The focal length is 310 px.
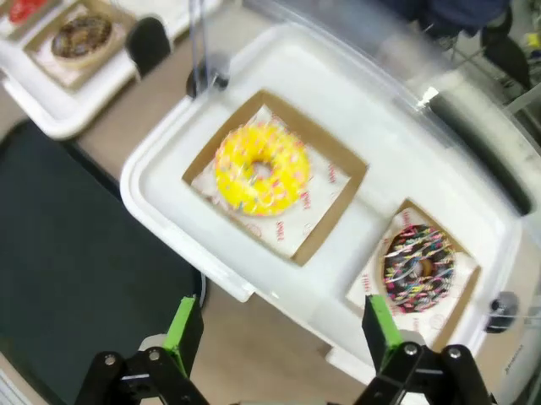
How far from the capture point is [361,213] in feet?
0.933

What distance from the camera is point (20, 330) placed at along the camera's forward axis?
0.823 ft

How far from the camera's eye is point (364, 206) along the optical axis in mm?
285

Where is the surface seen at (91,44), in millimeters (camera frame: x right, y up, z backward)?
(-221, 213, -306)

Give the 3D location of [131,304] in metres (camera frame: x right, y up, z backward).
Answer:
(-0.128, -0.088, -0.266)

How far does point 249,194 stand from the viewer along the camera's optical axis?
0.868 feet

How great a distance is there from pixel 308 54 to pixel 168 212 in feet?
0.769

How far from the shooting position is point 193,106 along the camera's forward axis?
0.942ft

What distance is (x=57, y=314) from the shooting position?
260mm

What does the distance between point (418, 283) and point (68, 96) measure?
443 millimetres

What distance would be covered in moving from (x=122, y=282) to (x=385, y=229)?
26.0cm

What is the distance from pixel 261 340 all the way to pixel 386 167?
0.210 metres

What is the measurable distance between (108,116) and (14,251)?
0.634 feet

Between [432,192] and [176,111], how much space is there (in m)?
0.273

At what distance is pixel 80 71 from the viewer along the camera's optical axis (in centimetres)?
30.2

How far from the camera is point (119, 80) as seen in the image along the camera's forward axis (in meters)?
0.298

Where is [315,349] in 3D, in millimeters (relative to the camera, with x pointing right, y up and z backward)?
(48, -133, -275)

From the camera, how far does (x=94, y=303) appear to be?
0.867 feet
